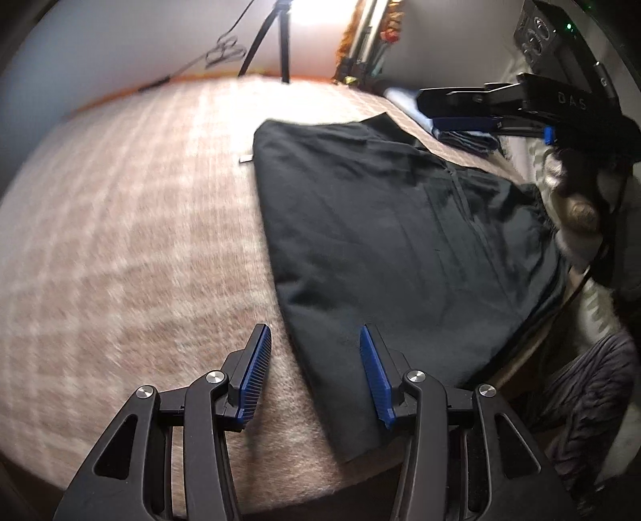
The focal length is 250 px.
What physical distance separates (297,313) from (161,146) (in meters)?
0.21

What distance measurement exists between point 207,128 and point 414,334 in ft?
0.89

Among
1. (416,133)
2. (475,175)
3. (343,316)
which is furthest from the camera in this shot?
(416,133)

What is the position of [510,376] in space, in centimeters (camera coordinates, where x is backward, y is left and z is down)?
(-14.3, -15.8, 8.9)

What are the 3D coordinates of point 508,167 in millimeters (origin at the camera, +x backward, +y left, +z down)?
(-498, -532, -282)

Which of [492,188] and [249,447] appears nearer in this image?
[249,447]

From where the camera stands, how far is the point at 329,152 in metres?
0.20

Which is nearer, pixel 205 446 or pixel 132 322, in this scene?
pixel 205 446

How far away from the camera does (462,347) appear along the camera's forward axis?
0.13 m

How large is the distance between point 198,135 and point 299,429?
0.26m

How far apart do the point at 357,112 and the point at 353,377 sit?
1.247 feet

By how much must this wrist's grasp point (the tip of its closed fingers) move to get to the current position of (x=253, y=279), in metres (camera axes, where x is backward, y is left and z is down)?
(-0.008, 0.037, -0.029)

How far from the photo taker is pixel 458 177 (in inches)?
9.29

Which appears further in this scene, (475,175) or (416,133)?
(416,133)

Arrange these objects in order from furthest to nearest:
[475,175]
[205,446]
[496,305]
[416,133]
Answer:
1. [416,133]
2. [475,175]
3. [496,305]
4. [205,446]

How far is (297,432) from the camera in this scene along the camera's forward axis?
0.328 ft

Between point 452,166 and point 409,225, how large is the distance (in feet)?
0.47

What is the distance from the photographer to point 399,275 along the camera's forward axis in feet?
0.49

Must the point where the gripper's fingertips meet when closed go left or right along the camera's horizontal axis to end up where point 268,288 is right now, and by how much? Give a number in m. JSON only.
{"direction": "left", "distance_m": 0.028}

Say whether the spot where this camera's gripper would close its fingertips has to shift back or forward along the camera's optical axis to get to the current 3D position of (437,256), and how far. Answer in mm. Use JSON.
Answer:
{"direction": "forward", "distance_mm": 38}

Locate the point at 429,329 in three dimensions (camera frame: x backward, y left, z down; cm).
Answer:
(-13.4, -6.6, 3.7)

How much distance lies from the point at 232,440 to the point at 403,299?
122 millimetres

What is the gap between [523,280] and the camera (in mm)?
177

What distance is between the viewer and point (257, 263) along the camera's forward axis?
0.472ft

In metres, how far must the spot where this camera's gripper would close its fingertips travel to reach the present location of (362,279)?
0.04

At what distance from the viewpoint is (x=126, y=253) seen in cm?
12.4

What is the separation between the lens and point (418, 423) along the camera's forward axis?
55mm
